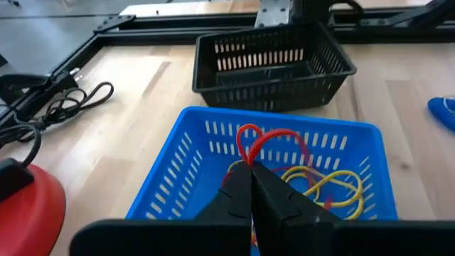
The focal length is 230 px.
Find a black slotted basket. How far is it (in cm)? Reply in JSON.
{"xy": [277, 68], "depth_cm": 31.0}
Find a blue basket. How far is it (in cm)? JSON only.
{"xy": [197, 153], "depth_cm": 21.2}
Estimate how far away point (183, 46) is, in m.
0.388
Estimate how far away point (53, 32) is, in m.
2.484
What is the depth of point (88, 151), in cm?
25.8
